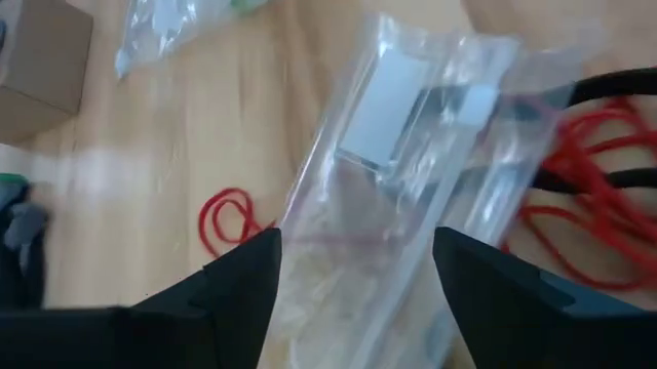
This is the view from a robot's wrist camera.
From the end effector fingertips to the small cardboard box at <44, 52> it is 32 cm.
